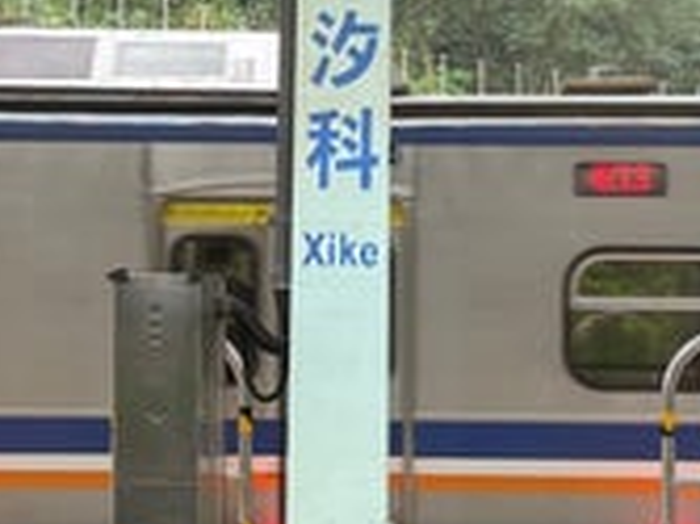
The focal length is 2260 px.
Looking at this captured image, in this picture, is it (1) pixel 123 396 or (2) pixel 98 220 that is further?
(2) pixel 98 220

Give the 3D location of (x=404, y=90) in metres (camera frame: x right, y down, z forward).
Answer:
(0.30, -0.94, 12.43)

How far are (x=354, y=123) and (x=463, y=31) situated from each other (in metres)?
32.7

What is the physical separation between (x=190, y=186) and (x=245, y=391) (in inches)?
67.4

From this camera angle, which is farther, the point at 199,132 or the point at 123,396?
the point at 199,132

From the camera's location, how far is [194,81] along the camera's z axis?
11710 mm

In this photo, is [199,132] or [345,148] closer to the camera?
[345,148]

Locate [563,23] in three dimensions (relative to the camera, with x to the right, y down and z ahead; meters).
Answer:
(3.75, -4.19, 39.70)

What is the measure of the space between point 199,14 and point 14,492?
29.4 meters

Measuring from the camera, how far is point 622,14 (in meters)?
39.7

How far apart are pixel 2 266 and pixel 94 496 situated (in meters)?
1.27

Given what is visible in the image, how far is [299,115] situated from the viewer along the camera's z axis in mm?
7581

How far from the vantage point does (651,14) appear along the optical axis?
39880 millimetres

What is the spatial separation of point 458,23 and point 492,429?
29.0 m

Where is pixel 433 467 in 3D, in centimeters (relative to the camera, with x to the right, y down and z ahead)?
(42, 104, 1144)

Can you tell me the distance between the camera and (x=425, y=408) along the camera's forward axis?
1145 cm

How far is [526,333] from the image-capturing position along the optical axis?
11446 mm

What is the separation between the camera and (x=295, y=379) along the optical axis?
7.51 metres

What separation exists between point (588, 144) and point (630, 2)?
28.6 metres

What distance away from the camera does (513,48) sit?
40007 millimetres

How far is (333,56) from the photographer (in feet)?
24.8
